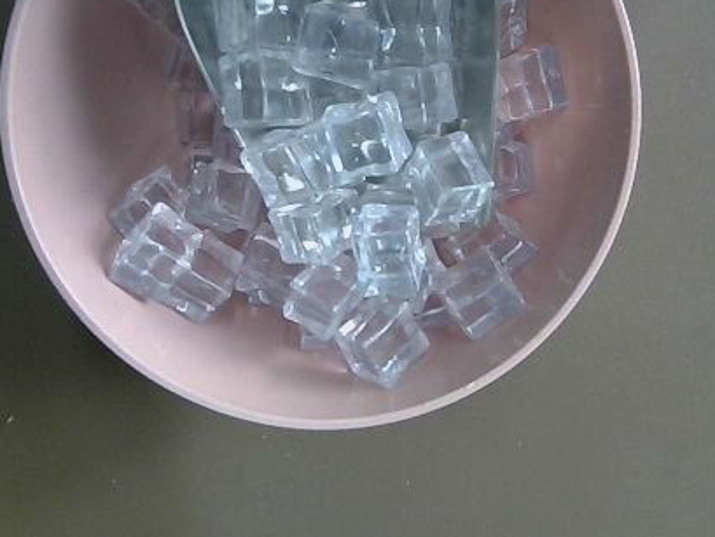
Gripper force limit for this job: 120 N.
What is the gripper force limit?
120 N

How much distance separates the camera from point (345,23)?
Close to 10.1 inches.

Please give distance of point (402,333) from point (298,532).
Approximately 5.7 inches.

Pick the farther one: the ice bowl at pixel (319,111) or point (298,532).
Probably point (298,532).

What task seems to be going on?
Clear cubes seem to be getting scooped from or poured into a pink bowl.

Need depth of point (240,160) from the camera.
11.6 inches from the camera.

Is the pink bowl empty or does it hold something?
It holds clear cubes.

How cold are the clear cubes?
The photo can't show their temperature, so I can't tell.

